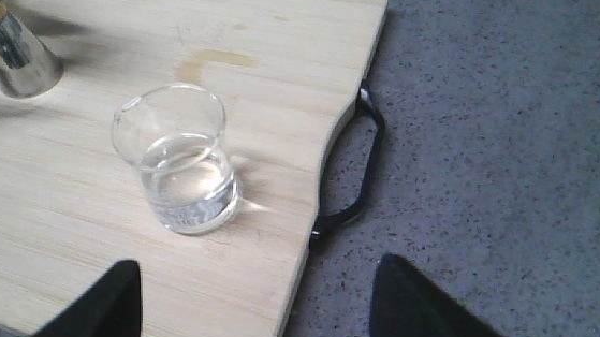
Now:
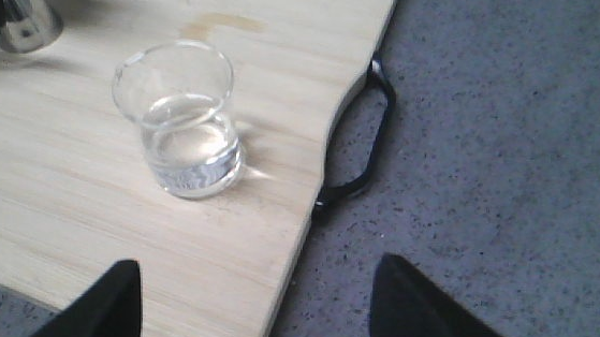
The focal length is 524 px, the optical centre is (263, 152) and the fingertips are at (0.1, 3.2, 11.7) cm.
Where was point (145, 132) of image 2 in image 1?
[144, 174]
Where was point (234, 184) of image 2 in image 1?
[232, 217]
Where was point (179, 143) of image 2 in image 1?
[177, 181]
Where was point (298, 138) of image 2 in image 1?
[292, 170]
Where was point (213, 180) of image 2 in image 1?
[211, 216]
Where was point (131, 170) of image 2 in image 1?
[133, 209]
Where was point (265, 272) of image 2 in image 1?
[266, 303]
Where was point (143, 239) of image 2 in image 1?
[146, 277]
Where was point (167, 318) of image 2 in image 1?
out of view
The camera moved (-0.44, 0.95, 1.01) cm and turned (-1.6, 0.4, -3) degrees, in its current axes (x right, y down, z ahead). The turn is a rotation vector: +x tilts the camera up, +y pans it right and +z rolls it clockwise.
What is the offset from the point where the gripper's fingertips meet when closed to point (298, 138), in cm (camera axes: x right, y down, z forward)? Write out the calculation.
In image 1: (292, 170)
Lens distortion: small
With the camera's turn undone = (292, 170) rotated by (1.6, -0.4, 3) degrees = (288, 157)
Shift in y = 157 - 138 = 19 px
Pixels from centre = 157 - 152 = 5 px
Depth = (focal length × move down - pixels from centre × move ahead) / shift = (524 × 0.95 - 5 × 1.01) / 19 = (497.8 - 5.05) / 19 = 492.75 / 19 = 25.9 cm
Right of the camera = (x - centre x) × depth / focal length = (298 - 263) × 25.9 / 524 = 1.7 cm
Down from the camera = (y - centre y) × depth / focal length = (138 - 152) × 25.9 / 524 = -0.7 cm
From the fingertips = (right, down, depth) - fingertips = (1.7, -0.7, 25.9) - (0.1, 3.2, 11.7) = (1.6, -3.9, 14.2) cm
Would the fingertips close on that exact spot? no
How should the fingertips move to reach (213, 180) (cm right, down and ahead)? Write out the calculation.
In image 1: (211, 216)
Lens distortion: small
With the camera's turn undone = (211, 216) rotated by (1.6, -0.4, 3) degrees = (205, 198)
Shift in y = 198 - 180 = 18 px
Pixels from centre = 198 - 152 = 46 px
Depth = (focal length × move down - pixels from centre × move ahead) / shift = (524 × 0.95 - 46 × 1.01) / 18 = (497.8 - 46.46) / 18 = 451.34 / 18 = 25.1 cm
Right of the camera = (x - centre x) × depth / focal length = (213 - 263) × 25.1 / 524 = -2.4 cm
Down from the camera = (y - centre y) × depth / focal length = (180 - 152) × 25.1 / 524 = 1.3 cm
From the fingertips = (right, down, depth) - fingertips = (-2.4, 1.3, 25.1) - (0.1, 3.2, 11.7) = (-2.5, -1.9, 13.4) cm
Would the fingertips close on that exact spot? no
